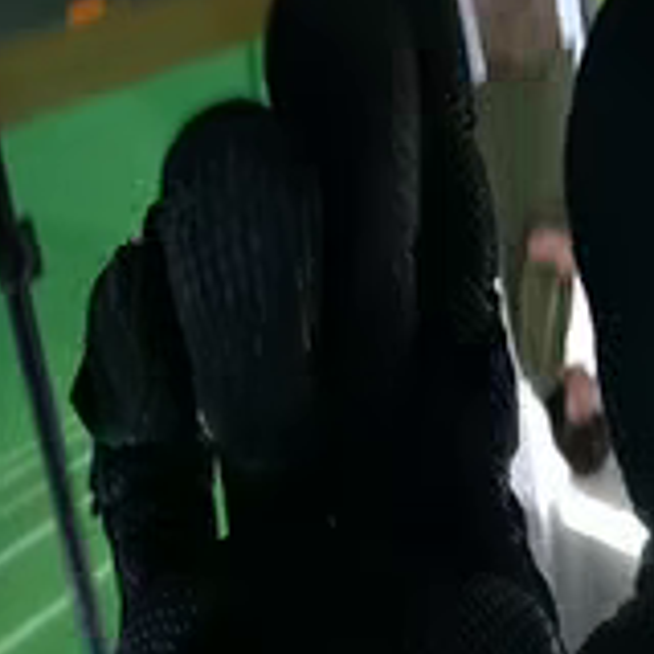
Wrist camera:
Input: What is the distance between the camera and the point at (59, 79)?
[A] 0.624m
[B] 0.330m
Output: B
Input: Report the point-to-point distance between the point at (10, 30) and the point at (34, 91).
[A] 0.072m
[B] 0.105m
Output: A
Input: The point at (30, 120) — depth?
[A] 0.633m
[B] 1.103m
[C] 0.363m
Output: C
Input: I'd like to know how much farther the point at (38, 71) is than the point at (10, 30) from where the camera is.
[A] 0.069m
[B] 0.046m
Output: B
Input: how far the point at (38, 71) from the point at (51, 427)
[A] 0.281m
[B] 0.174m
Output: B
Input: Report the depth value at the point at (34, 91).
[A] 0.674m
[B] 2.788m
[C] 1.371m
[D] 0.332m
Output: D
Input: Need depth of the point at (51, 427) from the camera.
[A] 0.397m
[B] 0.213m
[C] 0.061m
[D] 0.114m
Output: A
